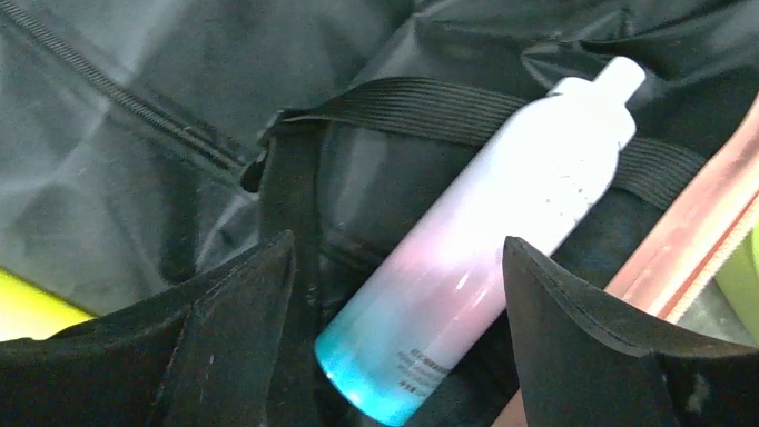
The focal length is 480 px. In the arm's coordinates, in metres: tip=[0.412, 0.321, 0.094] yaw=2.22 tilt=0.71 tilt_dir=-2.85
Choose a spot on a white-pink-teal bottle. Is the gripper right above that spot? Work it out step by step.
White-pink-teal bottle: at (427, 304)
Spot straight below the gripper: (370, 208)
Error right in the image ≈ 0.012 m
Error up in the image ≈ -0.024 m
Image right, in the arm's axes = (cos(yaw), sin(yaw)) = (cos(2.22), sin(2.22)) = (-0.605, 0.797)
Image up, in the arm's axes = (-sin(yaw), cos(yaw)) = (-0.797, -0.605)
Move = error right · image right + error up · image up = 0.012 · (-0.605, 0.797) + (-0.024) · (-0.797, -0.605) = (0.012, 0.024) m
New position = tip + move = (0.412, 0.321) + (0.012, 0.024) = (0.424, 0.345) m
Length of the move = √(0.012² + 0.024²) = 0.027 m
Lined up (within 0.02 m)? 0.027 ≥ 0.02, so no
